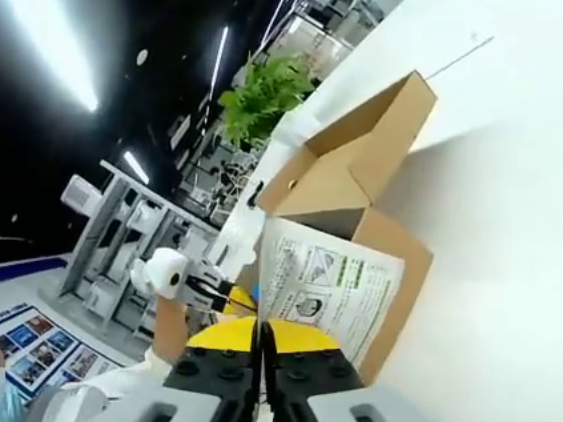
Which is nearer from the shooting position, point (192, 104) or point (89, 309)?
point (89, 309)

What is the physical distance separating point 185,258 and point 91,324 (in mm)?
2443

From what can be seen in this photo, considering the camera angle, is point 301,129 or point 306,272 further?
point 301,129

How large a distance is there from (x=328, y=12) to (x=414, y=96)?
19.057ft

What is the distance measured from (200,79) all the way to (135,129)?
1.745 metres

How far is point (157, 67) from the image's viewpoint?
126.39 inches

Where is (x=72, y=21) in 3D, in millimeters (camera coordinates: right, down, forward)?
(-1666, -1533, 1394)

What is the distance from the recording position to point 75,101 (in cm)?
209.2

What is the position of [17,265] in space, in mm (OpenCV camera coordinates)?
(-2610, 615, 1831)

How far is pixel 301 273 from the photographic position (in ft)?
0.378

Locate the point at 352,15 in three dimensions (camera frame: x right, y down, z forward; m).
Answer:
(1.426, -3.614, 4.196)

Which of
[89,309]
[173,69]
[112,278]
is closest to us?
[89,309]

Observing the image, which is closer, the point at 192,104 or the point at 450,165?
the point at 450,165

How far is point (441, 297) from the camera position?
0.196 m

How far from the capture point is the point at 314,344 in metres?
0.091

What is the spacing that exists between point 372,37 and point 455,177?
861 mm

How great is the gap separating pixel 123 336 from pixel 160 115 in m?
3.450

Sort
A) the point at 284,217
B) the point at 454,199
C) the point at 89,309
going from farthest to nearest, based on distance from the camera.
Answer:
the point at 89,309 > the point at 284,217 > the point at 454,199

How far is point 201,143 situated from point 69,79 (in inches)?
139.52

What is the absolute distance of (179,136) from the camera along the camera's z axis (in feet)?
16.026

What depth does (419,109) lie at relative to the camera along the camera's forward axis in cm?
22.4

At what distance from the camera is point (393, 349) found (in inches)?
8.27

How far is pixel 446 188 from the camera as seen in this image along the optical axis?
9.96 inches
